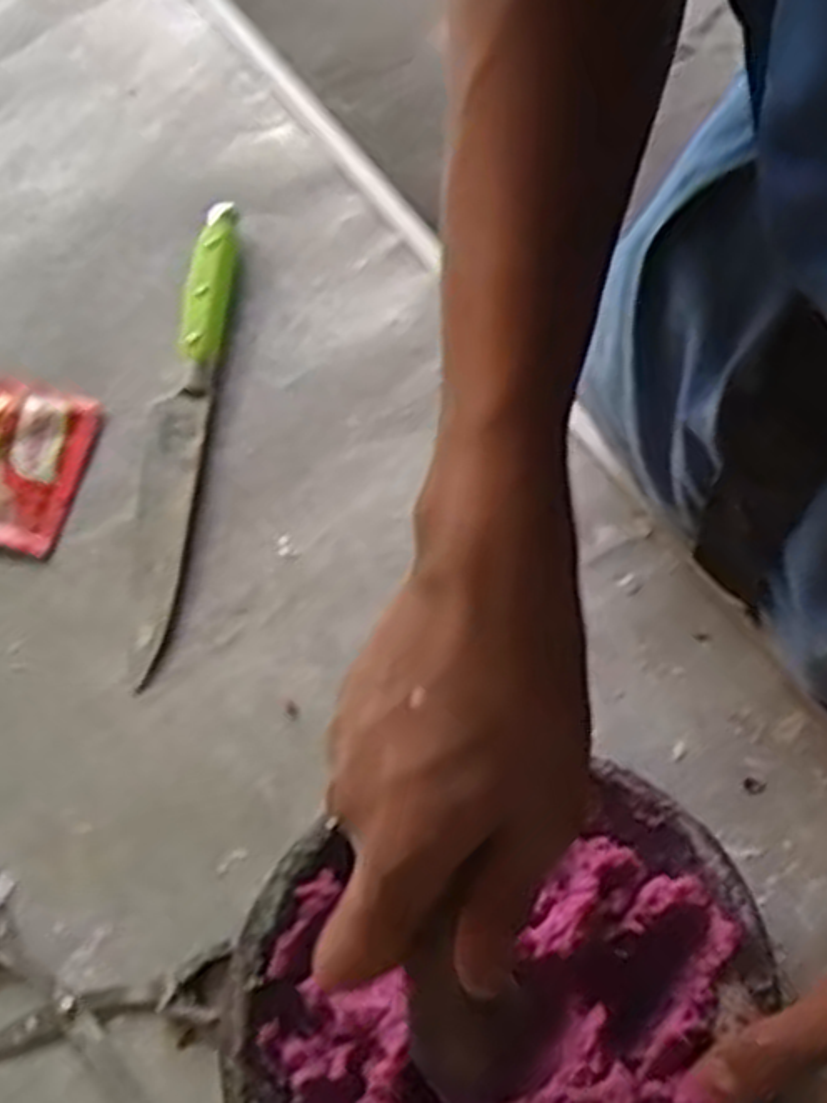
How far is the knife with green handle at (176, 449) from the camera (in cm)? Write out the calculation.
Opposite edges: (220, 203), (133, 692)
Actual span ≈ 23.8 cm
Span in the image = √((220 − 133)² + (692 − 203)²) = 497 px
Focal length ≈ 1210 px
Distance = focal length × actual span ÷ span in the image = 1210 × 23.8 ÷ 497 = 57.9 cm
